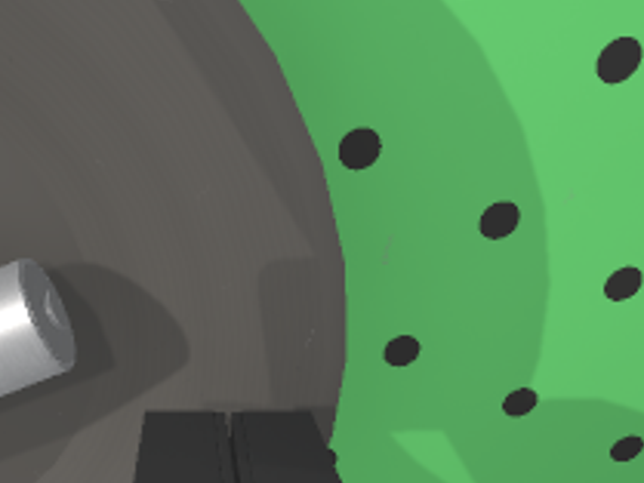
Operator: I'd like the distance from the camera to the spot at pixel (556, 352). Roughly is fine.
Robot: ~6 in
Operator: Distance of the spot at pixel (53, 219) from the lens? Roughly is fine.
Robot: ~4 in
Operator: what is distance of the spot at pixel (402, 330) to the camera
Roughly is fine.
Robot: ~5 in
Operator: How far is the spot at pixel (211, 133) from where the picture was taken? Roughly is fine.
Robot: ~4 in
Operator: I'd like to know the distance between the spot at pixel (402, 330) and the spot at pixel (211, 133). Roughly is fine.
Robot: ~2 in
